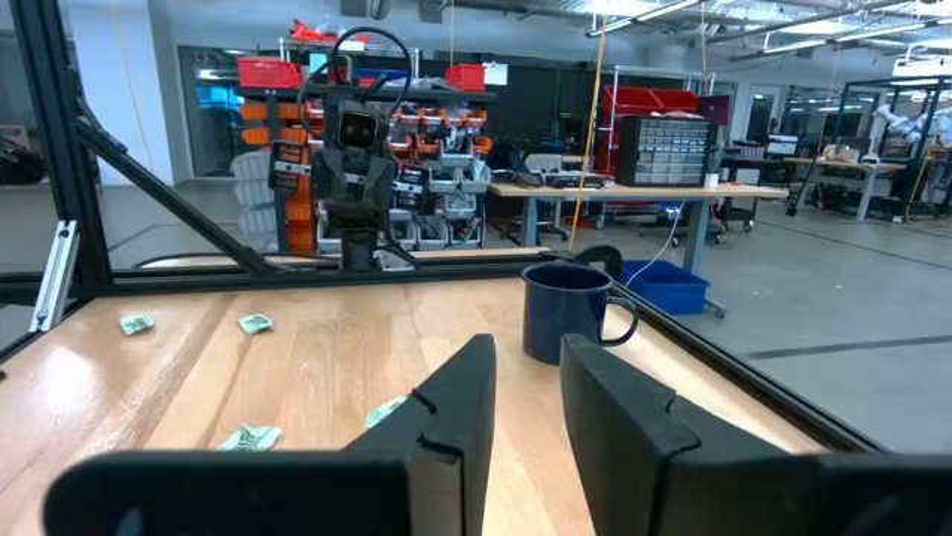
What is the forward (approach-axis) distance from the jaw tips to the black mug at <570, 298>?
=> ~14.0 in
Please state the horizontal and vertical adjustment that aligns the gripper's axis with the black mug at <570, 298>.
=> 3.2 in to the right and 5.7 in down
